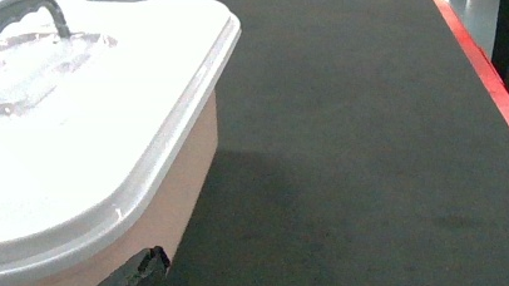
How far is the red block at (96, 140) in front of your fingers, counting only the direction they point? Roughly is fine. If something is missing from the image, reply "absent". absent
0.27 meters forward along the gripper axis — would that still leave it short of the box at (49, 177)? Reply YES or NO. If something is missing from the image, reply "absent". NO
